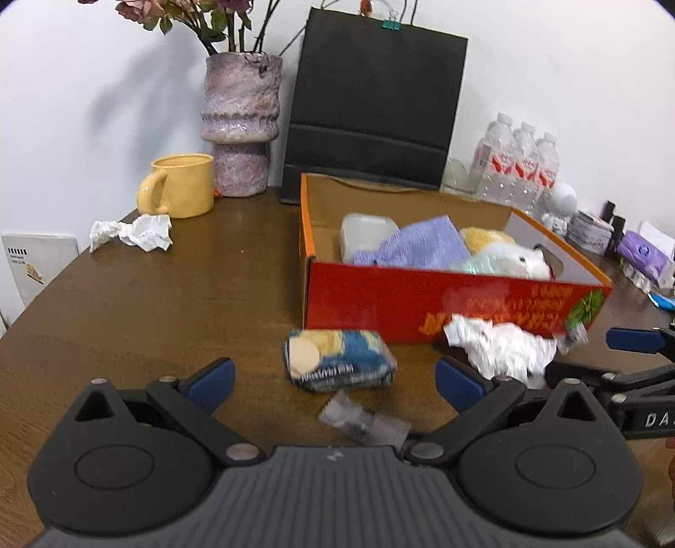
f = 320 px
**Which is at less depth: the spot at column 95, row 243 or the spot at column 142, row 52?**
the spot at column 95, row 243

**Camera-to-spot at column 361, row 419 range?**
166 mm

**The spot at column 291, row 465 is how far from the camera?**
54 mm

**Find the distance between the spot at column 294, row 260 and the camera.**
334 mm

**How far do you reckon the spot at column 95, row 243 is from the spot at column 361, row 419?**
350 mm

